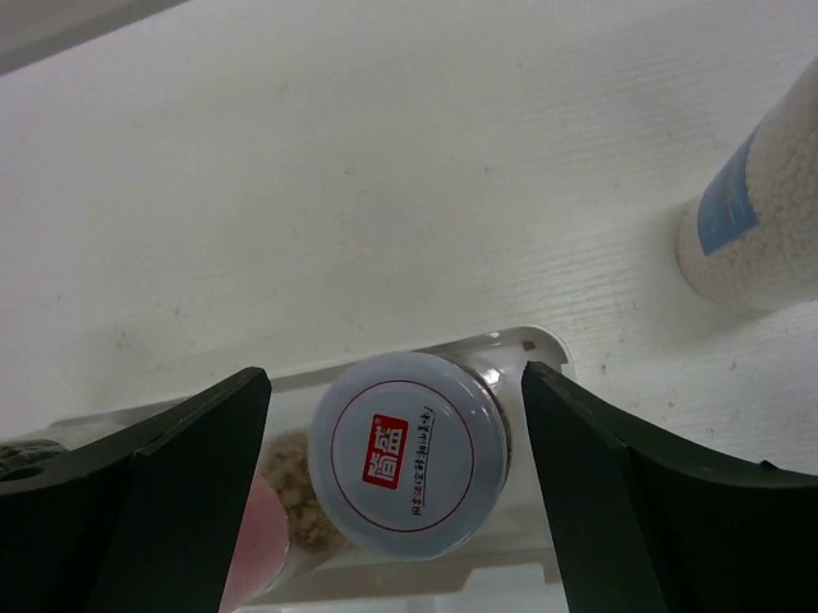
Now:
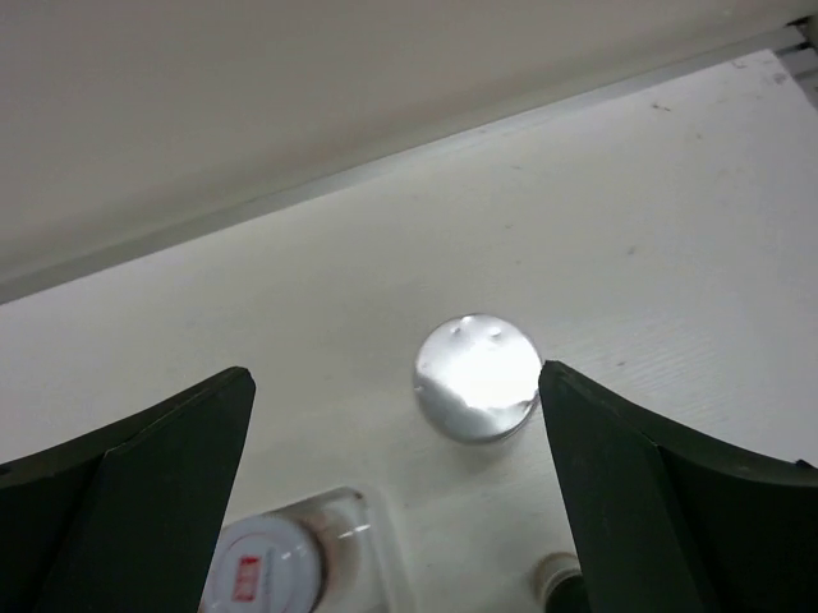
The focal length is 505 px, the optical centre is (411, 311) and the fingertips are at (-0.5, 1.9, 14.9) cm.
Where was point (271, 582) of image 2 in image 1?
[428, 449]
